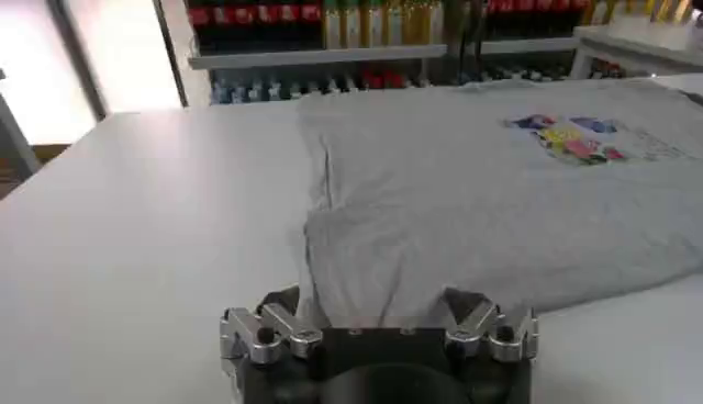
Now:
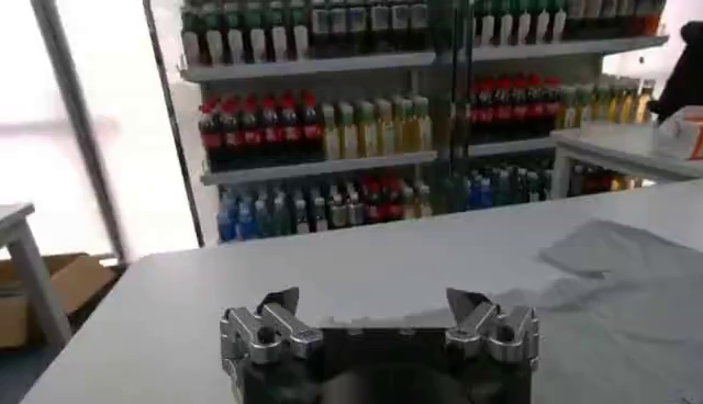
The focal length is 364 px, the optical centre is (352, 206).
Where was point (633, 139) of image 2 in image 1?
[669, 35]
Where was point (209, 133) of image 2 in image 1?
[195, 7]
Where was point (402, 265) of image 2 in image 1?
[396, 128]
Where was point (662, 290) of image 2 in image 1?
[674, 160]
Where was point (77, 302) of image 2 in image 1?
hidden
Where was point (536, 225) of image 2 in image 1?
[546, 103]
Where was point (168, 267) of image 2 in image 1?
[143, 122]
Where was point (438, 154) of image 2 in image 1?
[448, 49]
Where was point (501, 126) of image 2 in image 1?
[520, 21]
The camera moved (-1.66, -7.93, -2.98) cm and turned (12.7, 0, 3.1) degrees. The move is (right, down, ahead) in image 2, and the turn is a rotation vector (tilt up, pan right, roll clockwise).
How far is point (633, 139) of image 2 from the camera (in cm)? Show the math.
Same point in image 1: (669, 35)
Lens distortion: small
Without the rotation = (669, 35) rotated by (-12.7, 0, -3.1) degrees = (638, 110)
Disparity in y = 110 - 139 = -29 px
Pixels from centre = 110 - 206 = -96 px
Depth = (focal length * move down - pixels from centre * move ahead) / disparity = (364 * (-7.93) - (-96) * (-2.98)) / (-29) = (-2886.52 - 286.08) / (-29) = -3172.6 / (-29) = 109.4 cm
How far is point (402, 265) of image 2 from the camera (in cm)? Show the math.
Same point in image 1: (396, 128)
Lens distortion: small
Without the rotation = (396, 128) rotated by (-12.7, 0, -3.1) degrees = (393, 208)
Disparity in y = 208 - 265 = -57 px
Pixels from centre = 208 - 206 = 2 px
Depth = (focal length * move down - pixels from centre * move ahead) / disparity = (364 * (-7.93) - 2 * (-2.98)) / (-57) = (-2886.52 - (-5.96)) / (-57) = -2880.56 / (-57) = 50.5 cm
